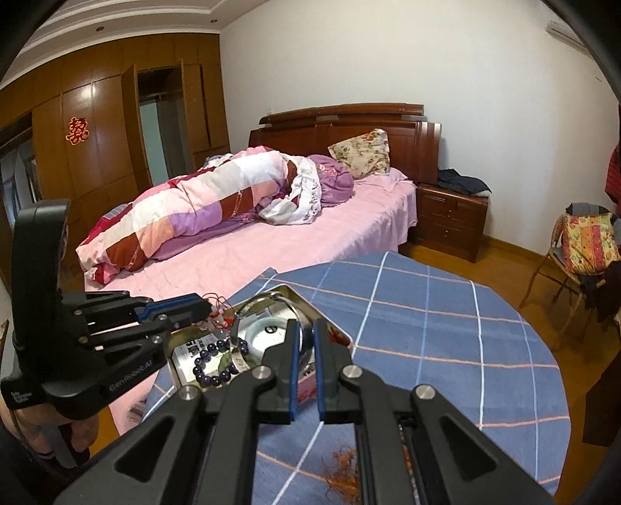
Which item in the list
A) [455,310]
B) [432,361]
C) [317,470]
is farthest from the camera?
[455,310]

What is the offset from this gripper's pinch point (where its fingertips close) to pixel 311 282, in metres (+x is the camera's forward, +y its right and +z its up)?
(0.289, 0.013, 0.008)

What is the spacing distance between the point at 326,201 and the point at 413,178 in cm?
86.3

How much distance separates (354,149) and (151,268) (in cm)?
154.4

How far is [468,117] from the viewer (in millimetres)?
1220

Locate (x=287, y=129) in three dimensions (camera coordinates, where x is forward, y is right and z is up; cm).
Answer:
(214.0, -15.2, 138.4)

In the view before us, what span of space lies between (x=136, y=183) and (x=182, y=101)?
3.851 feet

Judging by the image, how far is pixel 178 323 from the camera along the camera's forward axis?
0.510 feet

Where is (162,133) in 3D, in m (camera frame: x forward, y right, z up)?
(2.739, -2.134, 2.006)

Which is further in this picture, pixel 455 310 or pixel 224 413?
pixel 455 310

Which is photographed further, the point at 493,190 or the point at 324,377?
the point at 493,190

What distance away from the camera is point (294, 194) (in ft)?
3.559

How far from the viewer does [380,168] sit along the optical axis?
1486 mm

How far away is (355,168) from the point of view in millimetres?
1568

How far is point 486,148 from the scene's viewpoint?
1.254m

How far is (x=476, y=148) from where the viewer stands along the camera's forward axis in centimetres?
131.8

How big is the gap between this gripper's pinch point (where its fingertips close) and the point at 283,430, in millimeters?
164

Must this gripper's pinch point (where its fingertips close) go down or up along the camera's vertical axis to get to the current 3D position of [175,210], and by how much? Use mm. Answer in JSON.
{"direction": "up", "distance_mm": 262}

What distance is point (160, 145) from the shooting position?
2.831 m

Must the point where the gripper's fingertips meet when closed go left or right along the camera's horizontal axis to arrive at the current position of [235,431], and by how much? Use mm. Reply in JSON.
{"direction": "left", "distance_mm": 20}

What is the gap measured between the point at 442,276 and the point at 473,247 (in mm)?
1361

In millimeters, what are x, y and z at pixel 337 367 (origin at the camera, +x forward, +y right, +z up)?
(87, 14, -40)

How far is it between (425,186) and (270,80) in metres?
2.071

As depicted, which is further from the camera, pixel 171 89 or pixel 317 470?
pixel 171 89

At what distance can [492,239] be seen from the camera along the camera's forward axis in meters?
1.537

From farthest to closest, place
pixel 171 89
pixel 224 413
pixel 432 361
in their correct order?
pixel 171 89 → pixel 432 361 → pixel 224 413

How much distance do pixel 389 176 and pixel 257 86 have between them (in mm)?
2045
